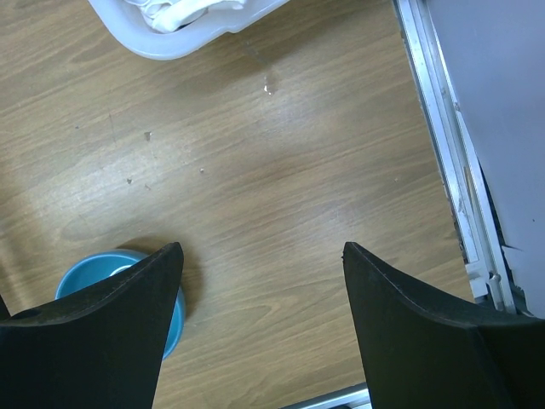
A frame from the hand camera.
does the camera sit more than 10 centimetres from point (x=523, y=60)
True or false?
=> True.
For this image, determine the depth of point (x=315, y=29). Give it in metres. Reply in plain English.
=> Point (x=315, y=29) has a depth from the camera of 0.291 metres.
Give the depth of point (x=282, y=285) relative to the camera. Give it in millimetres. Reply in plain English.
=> Point (x=282, y=285) lies at roughly 337 millimetres from the camera.
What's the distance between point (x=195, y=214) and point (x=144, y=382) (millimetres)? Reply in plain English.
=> Point (x=144, y=382) lies at a distance from point (x=195, y=214) of about 226 millimetres.
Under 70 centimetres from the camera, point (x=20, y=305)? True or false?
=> True.
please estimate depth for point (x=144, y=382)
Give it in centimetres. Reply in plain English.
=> From the viewpoint of this photo, point (x=144, y=382) is 10.6 centimetres away.
